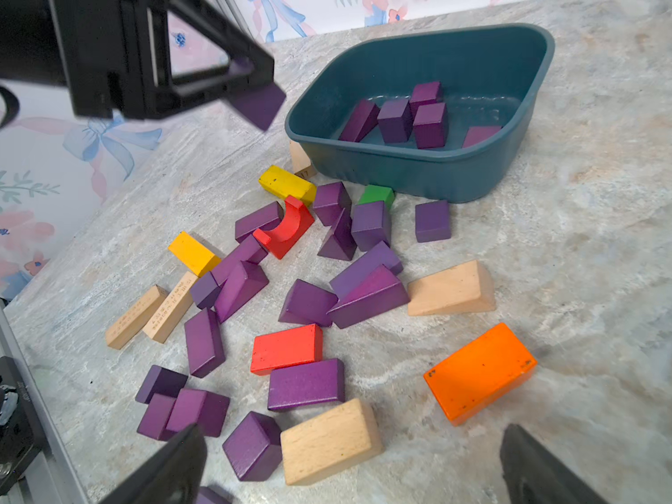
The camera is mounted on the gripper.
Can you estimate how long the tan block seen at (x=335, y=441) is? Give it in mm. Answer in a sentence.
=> The longest visible dimension of the tan block seen at (x=335, y=441) is 72 mm.
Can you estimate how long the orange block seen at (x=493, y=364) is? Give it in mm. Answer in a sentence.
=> The longest visible dimension of the orange block seen at (x=493, y=364) is 68 mm.
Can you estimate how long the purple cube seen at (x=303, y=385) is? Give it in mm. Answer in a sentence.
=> The longest visible dimension of the purple cube seen at (x=303, y=385) is 69 mm.
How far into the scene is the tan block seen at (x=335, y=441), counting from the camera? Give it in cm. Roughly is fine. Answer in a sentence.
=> The tan block seen at (x=335, y=441) has a depth from the camera of 21 cm.
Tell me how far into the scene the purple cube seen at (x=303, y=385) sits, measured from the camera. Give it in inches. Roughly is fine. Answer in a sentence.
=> The estimated depth of the purple cube seen at (x=303, y=385) from the camera is 10 in.
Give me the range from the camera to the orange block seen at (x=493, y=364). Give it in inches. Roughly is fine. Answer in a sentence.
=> Seen from the camera, the orange block seen at (x=493, y=364) lies at a depth of 8 in.
